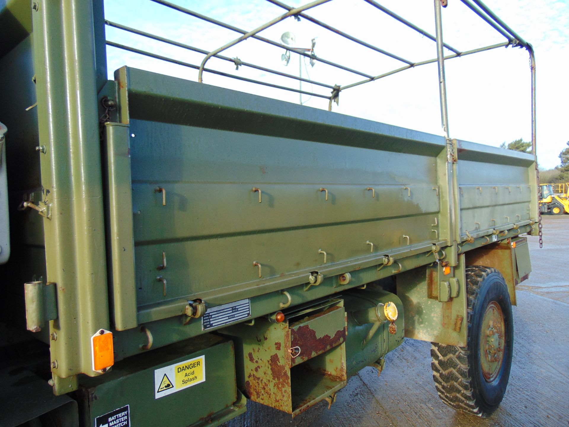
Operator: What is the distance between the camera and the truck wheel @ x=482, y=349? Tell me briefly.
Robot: The truck wheel @ x=482, y=349 has a depth from the camera of 3.832 metres.
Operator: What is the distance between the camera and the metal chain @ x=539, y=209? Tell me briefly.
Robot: The metal chain @ x=539, y=209 has a depth from the camera of 5.135 metres.
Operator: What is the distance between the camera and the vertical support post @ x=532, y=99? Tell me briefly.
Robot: The vertical support post @ x=532, y=99 has a depth from the camera of 4.858 metres.
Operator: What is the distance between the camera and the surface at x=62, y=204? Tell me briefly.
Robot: The surface at x=62, y=204 has a depth from the camera of 1.911 metres.
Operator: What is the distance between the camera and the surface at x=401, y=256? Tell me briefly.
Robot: The surface at x=401, y=256 has a depth from the camera of 2.996 metres.
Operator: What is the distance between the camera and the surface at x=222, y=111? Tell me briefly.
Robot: The surface at x=222, y=111 has a depth from the camera of 2.254 metres.
